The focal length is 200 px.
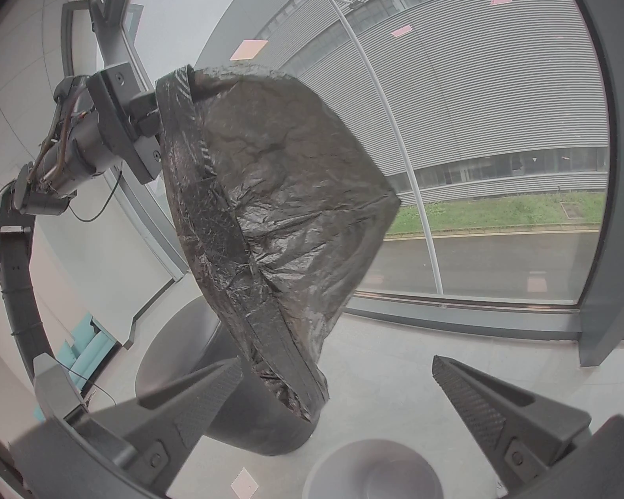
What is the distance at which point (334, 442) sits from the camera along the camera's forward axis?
16.38 inches

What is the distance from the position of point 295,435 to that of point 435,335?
0.499m

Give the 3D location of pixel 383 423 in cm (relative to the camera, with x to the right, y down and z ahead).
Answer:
(17.4, 45.1, 40.2)

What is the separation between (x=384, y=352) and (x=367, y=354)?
0.058 meters

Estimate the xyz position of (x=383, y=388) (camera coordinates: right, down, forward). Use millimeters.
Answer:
(195, 393, 479)

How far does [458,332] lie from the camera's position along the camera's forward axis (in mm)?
493

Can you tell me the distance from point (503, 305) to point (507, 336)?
9.4 centimetres

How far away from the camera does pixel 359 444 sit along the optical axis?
0.390 m

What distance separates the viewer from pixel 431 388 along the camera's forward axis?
1.349ft

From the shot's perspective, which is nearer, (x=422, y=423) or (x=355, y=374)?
(x=422, y=423)

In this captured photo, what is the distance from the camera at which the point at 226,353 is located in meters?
0.315

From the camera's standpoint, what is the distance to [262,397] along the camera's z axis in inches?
14.19

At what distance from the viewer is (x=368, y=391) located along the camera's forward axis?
495 millimetres

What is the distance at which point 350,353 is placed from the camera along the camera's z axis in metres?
0.637

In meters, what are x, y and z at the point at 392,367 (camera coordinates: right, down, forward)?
(0.235, 0.351, 0.522)

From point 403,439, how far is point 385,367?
215 mm

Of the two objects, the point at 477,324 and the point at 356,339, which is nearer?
the point at 477,324

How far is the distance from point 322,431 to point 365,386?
0.600 ft

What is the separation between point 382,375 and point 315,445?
0.282 meters

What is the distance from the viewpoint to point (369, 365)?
0.563 metres
